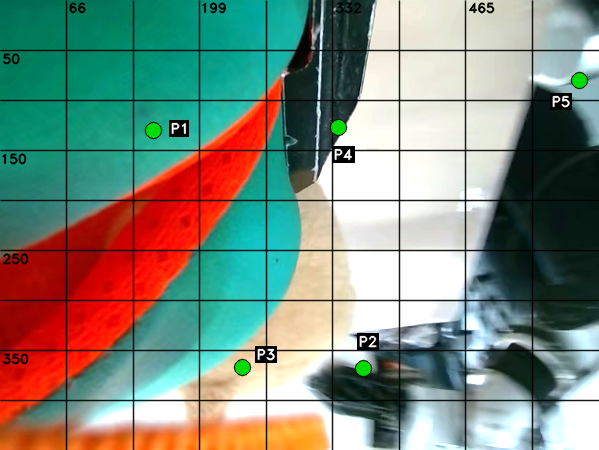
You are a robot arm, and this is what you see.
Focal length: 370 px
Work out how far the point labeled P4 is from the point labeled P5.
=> about 43.2 cm
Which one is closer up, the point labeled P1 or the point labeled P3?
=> the point labeled P1
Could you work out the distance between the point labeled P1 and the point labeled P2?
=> about 22.5 cm
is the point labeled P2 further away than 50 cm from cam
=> no
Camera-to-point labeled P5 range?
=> about 37.4 cm
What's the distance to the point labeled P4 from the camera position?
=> about 6.9 cm
